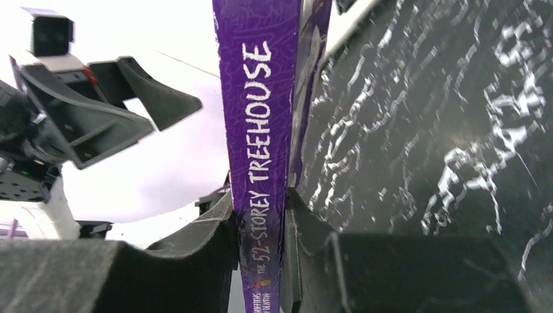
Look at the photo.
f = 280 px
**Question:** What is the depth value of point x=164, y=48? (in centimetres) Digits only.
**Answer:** 68.8

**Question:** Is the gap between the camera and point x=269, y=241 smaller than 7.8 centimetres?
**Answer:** no

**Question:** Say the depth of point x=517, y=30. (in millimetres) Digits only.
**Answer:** 276

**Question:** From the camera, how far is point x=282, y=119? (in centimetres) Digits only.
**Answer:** 8.1

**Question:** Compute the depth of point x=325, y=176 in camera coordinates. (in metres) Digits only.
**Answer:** 0.477

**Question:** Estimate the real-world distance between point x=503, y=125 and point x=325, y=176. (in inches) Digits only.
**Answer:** 10.1

